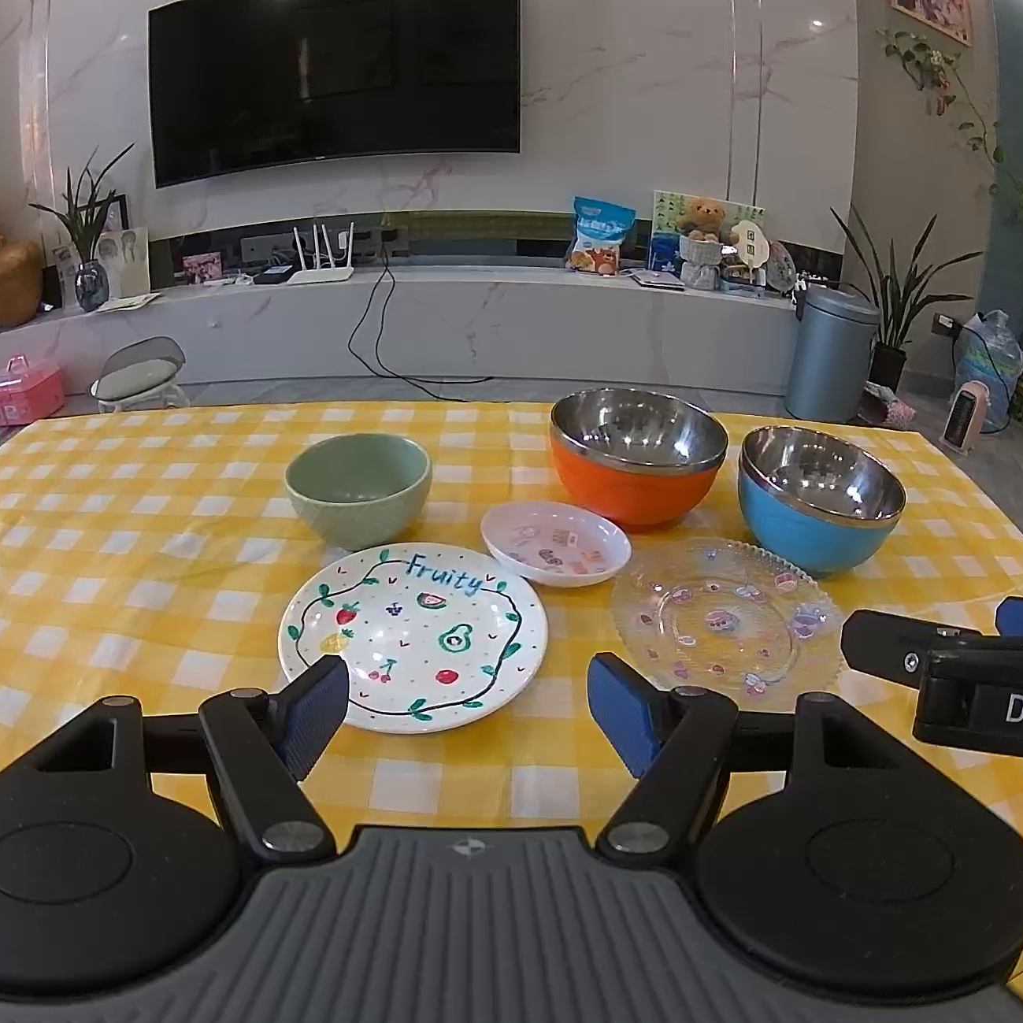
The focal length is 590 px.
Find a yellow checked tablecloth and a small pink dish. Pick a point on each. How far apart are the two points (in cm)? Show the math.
Yellow checked tablecloth: at (72, 552), depth ≈ 37.9 cm
Small pink dish: at (556, 544), depth ≈ 37.8 cm
Difference across the image ≈ 36.2 cm
Depth difference = 37.9 - 37.8 = 0.1 cm
Distance = √(difference across the image² + depth difference²) = √(36.2² + 0.1²) = 36.2 cm
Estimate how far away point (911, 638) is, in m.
0.117
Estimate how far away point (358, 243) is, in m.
1.700
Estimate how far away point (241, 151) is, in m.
1.471
